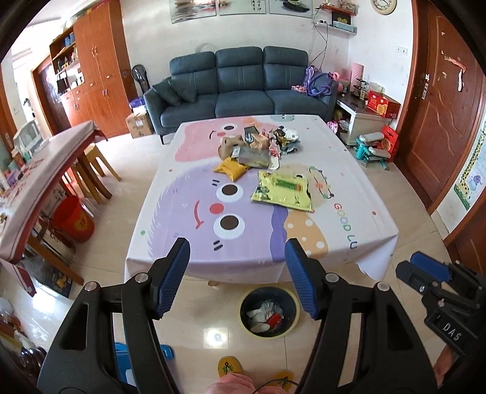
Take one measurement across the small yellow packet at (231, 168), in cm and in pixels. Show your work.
Actual size ~ 8.0 cm
Endpoints: (220, 162), (242, 175)
Size in pixels = sqrt((242 - 220)**2 + (175 - 162)**2) = 26 px
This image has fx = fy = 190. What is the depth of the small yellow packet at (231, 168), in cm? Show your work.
Distance from the camera = focal length * actual size / size in pixels = 190 * 8.0 / 26 = 58.5 cm
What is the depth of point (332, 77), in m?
1.691
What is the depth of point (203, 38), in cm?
196.5
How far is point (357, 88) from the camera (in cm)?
193.9
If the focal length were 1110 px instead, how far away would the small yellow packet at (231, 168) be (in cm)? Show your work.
Distance from the camera = focal length * actual size / size in pixels = 1110 * 8.0 / 26 = 341.5 cm
